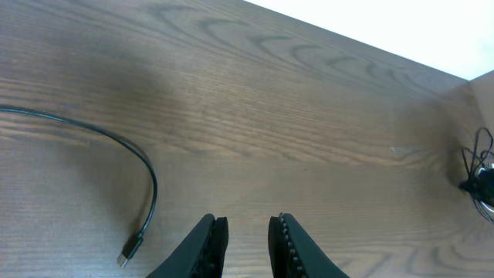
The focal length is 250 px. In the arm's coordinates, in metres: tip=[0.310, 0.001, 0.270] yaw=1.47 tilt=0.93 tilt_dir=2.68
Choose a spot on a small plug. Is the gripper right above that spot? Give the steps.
Small plug: at (134, 242)
Where the gripper would land: (156, 236)
Gap right in the image ≈ -0.026 m
Gap up in the image ≈ -0.007 m
Image right, in the arm's axes = (cos(yaw), sin(yaw)) = (cos(1.47), sin(1.47)) = (0.101, 0.995)
Image up, in the arm's axes = (-sin(yaw), cos(yaw)) = (-0.995, 0.101)
Move = gap right × image right + gap up × image up = -0.026 × (0.101, 0.995) + (-0.007) × (-0.995, 0.101) = (0.004, -0.027) m
Goal = tip + move = (0.310, 0.001) + (0.004, -0.027) = (0.314, -0.026) m
Distance to move = √(0.004² + (-0.027)²) = 0.027 m
Lined up (within 0.02 m)? 0.027 ≥ 0.02, so no
